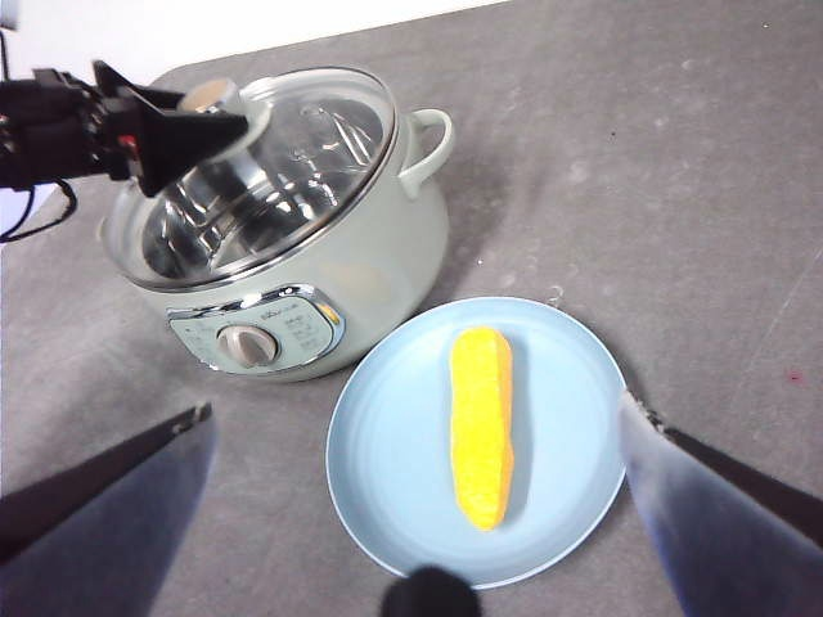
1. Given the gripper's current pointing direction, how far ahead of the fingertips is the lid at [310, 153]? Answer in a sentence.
That'd be 43 centimeters.
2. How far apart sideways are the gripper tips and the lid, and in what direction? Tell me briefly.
10 centimeters to the left, approximately.
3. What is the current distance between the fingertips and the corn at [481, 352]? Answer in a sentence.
I'd put it at 25 centimeters.
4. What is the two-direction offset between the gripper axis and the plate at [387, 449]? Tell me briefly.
Approximately 2 centimeters to the left and 17 centimeters down.
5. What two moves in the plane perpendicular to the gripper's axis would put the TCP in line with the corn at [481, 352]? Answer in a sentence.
The sideways and vertical offset from the gripper's axis to the corn at [481, 352] is 4 centimeters to the right and 9 centimeters down.
